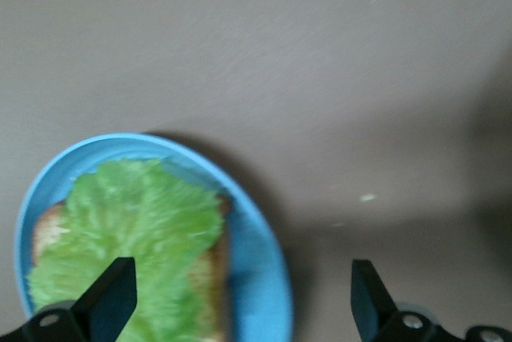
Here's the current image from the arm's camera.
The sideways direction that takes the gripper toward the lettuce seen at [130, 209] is left.
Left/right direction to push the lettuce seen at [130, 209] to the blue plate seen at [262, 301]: right.
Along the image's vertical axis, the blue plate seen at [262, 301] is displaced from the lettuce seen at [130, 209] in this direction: down.
